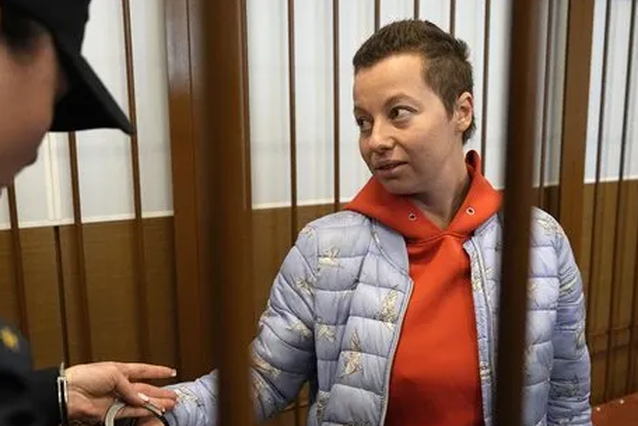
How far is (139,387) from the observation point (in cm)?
96

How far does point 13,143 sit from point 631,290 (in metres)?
2.58

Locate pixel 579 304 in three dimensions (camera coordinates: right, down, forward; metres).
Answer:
(0.45, 0.16, 1.14)

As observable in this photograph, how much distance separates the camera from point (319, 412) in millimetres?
1067

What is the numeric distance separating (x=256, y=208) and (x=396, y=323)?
839mm

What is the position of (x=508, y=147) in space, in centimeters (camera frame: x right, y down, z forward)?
(11, -4, 38)

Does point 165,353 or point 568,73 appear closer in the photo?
point 165,353

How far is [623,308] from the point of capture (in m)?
2.59

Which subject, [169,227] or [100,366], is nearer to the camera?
[100,366]

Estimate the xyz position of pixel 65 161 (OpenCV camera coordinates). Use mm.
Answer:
(-588, -118, 1513)

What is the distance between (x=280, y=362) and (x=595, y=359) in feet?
6.04

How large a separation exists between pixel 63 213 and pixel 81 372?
691mm

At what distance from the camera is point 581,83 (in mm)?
2285

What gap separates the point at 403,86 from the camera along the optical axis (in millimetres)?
1082

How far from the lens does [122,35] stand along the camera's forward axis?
155 centimetres

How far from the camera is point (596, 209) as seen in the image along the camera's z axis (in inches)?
95.9

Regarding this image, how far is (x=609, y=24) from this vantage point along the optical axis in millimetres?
2395

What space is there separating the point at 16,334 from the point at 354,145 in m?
1.55

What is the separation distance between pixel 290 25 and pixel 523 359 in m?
1.46

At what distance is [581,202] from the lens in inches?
92.1

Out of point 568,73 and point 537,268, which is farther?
point 568,73

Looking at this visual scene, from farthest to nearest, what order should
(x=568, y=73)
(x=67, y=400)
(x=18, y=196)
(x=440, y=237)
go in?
1. (x=568, y=73)
2. (x=18, y=196)
3. (x=440, y=237)
4. (x=67, y=400)

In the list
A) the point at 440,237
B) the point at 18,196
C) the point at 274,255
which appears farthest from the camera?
the point at 274,255
